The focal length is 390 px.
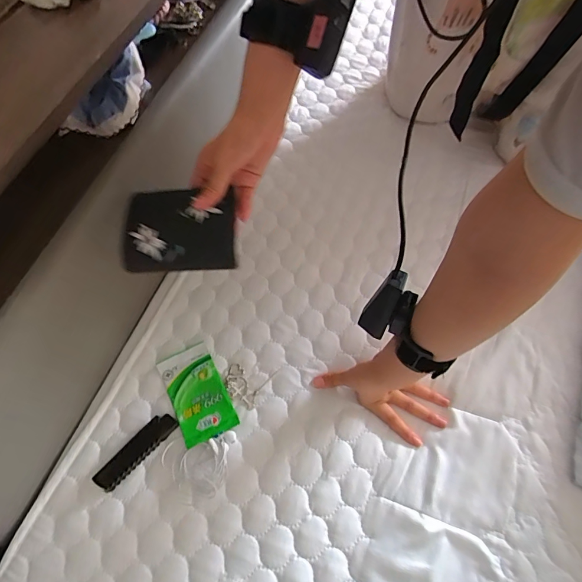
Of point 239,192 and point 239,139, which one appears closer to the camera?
point 239,139

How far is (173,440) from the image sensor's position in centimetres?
47.2

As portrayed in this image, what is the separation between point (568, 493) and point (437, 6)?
2.058 ft

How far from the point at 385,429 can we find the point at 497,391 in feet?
0.492

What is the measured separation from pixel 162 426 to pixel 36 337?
0.564 ft

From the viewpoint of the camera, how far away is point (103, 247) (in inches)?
17.80

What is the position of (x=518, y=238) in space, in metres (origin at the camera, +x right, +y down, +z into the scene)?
(0.140, -0.032, 0.242)

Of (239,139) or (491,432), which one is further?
(491,432)

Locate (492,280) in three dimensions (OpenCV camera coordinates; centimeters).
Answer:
(13.5, -0.7, 26.4)

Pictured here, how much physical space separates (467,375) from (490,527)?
0.168 m

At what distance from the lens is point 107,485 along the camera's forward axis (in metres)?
0.445

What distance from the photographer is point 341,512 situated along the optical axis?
447mm

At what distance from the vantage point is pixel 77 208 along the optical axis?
0.418 m

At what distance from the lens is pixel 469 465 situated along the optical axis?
0.461 meters

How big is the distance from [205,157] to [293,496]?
1.272 feet

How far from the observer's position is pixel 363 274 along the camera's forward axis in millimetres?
577

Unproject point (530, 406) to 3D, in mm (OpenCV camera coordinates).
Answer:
(295, 143, 487)

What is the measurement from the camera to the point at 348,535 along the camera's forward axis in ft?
1.437

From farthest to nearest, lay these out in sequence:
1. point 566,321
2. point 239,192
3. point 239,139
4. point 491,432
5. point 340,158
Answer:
1. point 340,158
2. point 566,321
3. point 491,432
4. point 239,192
5. point 239,139

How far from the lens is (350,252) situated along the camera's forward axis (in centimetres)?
59.3

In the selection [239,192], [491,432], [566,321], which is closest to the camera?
[239,192]

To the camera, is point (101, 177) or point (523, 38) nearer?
point (101, 177)

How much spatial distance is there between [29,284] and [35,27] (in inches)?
9.95
